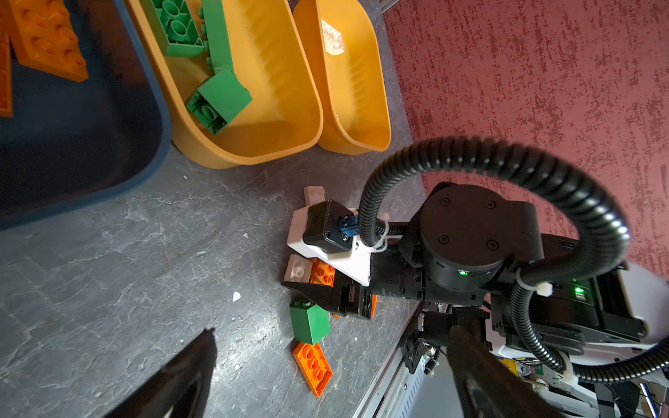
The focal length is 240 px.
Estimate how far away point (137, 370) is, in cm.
17.9
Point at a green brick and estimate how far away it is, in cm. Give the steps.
Location: (310, 317)
Opposite edges: (292, 324), (328, 321)
Apparent size = √((328 - 292)² + (324 - 321)²) = 36 px
Actual size ≈ 4.4 cm
Depth = focal length · actual size / apparent size = 240 · 4.4 / 36 = 29.3 cm
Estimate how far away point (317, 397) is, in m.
0.289
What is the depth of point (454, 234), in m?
0.155
